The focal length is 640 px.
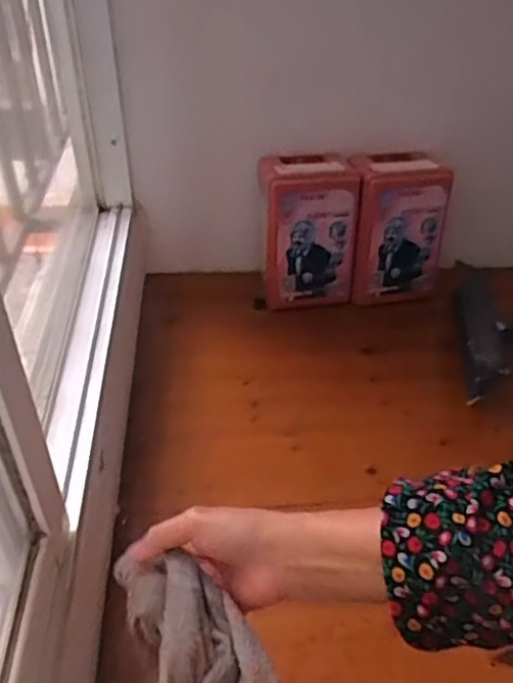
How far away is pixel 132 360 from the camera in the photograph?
890mm

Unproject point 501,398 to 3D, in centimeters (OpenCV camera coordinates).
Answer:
(34.0, 7.9, 87.4)

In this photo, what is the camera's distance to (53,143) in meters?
1.310

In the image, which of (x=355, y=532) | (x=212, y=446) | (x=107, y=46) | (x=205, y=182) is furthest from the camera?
(x=205, y=182)

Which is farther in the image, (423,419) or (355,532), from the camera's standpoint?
(423,419)

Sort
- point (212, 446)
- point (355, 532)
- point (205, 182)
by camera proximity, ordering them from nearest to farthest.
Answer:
1. point (355, 532)
2. point (212, 446)
3. point (205, 182)

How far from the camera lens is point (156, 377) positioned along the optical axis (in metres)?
0.914

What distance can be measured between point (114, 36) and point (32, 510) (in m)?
0.726

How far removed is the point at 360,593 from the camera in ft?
1.286

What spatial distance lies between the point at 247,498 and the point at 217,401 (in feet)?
0.516

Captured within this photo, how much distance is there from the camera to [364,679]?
555mm

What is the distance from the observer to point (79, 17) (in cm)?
97.6

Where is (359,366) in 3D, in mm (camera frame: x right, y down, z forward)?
(148, 37, 922)

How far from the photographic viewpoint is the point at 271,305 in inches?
41.92

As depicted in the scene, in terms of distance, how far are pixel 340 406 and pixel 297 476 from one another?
12.6 cm

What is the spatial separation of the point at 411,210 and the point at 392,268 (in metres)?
0.099

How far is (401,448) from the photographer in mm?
806

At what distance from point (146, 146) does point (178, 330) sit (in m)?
0.282

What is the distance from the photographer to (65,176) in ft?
4.185

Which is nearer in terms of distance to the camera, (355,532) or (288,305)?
(355,532)

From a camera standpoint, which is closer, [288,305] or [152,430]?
[152,430]

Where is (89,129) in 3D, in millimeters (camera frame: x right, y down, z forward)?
(-247, -312, 1010)
